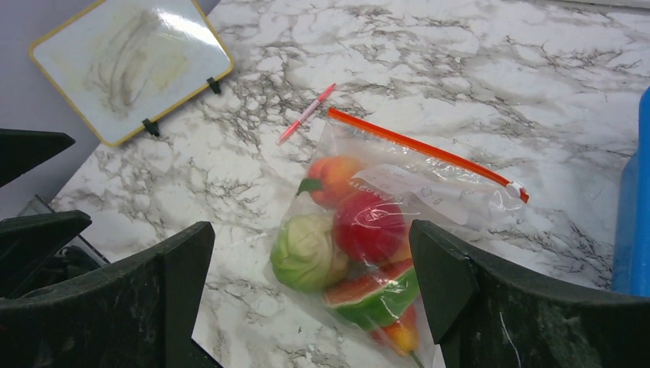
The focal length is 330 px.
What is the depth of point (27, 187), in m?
0.651
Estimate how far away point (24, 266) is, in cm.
21.9
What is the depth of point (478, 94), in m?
0.486
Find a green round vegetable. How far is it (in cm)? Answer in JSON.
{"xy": [310, 262], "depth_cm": 35.5}
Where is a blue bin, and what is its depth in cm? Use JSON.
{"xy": [630, 283], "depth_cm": 24.7}
